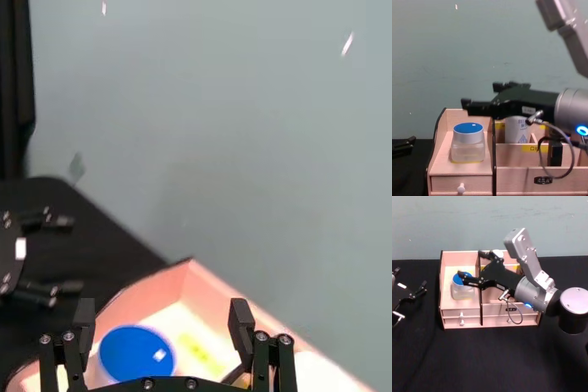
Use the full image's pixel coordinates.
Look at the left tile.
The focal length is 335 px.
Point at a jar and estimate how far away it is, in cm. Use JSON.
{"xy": [136, 354], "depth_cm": 21.8}
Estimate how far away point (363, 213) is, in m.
0.344
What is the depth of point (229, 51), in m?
0.428
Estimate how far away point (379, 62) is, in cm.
31.1
